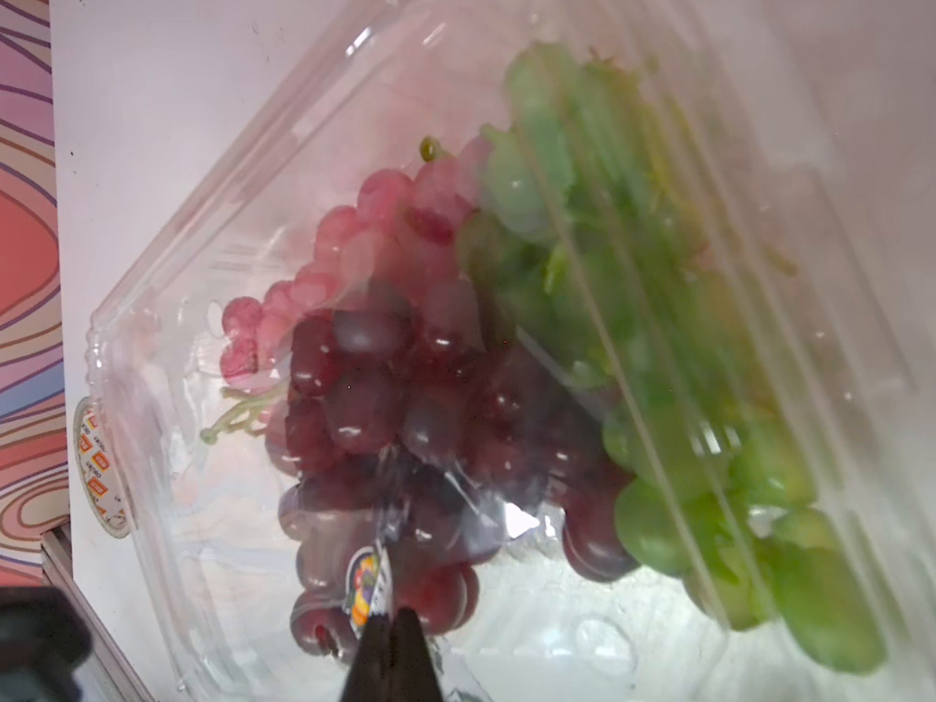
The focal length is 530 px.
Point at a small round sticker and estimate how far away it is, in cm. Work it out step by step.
Position in the image: (95, 466)
Edges: (76, 410), (122, 537)
Span in the image = √((122 - 76)² + (537 - 410)²) = 135 px
Actual span ≈ 9.3 cm
Distance from the camera = focal length × actual span / span in the image = 530 × 9.3 / 135 = 36.5 cm
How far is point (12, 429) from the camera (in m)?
0.495
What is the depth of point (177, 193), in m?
0.296
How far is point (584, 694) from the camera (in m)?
0.176
